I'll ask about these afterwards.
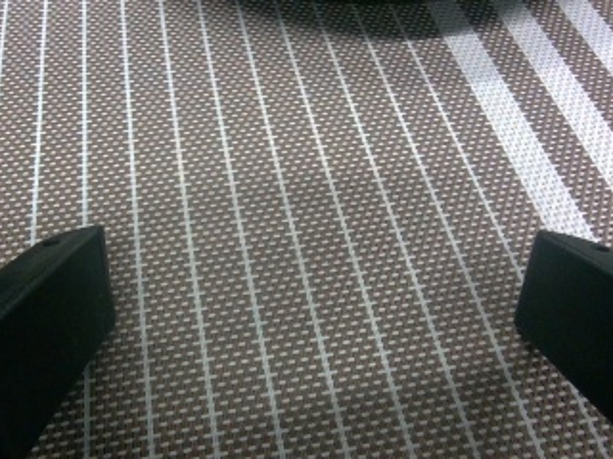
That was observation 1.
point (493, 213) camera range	11.0 cm
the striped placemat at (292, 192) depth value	10.8 cm
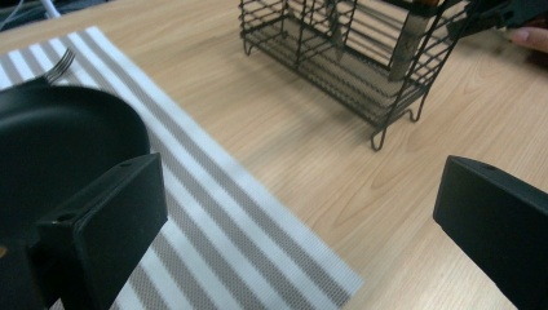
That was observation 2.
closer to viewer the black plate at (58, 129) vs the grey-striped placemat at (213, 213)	The grey-striped placemat
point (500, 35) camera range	39.3 cm
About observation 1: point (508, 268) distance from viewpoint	10.4 cm
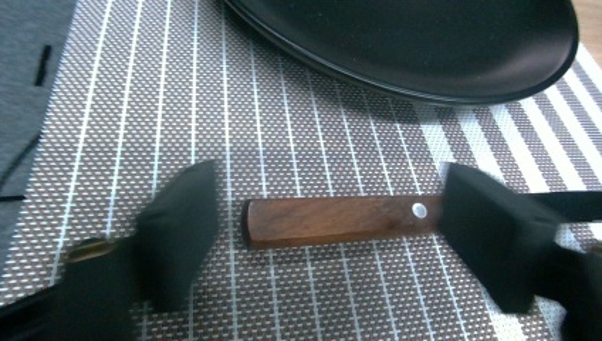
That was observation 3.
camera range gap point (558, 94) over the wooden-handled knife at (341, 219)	7.5 cm
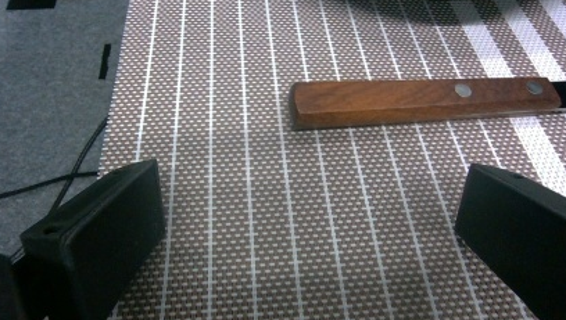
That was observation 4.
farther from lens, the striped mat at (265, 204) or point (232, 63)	Point (232, 63)
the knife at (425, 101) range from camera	10.4 cm
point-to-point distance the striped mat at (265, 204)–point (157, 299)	4.2 cm
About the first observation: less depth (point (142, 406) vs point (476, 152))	Point (142, 406)
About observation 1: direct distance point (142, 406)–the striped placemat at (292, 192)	6.1 cm
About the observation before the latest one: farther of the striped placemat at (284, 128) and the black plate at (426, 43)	The black plate
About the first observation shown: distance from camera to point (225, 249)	10.0 cm
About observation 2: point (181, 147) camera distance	25.7 cm
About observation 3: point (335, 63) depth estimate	11.8 cm
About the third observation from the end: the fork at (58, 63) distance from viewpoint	31.6 cm
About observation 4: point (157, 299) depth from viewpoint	8.5 cm
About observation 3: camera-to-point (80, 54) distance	12.5 cm
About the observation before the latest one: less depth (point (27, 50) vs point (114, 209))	Point (114, 209)
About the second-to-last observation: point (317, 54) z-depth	11.8 cm
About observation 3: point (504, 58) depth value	15.5 cm
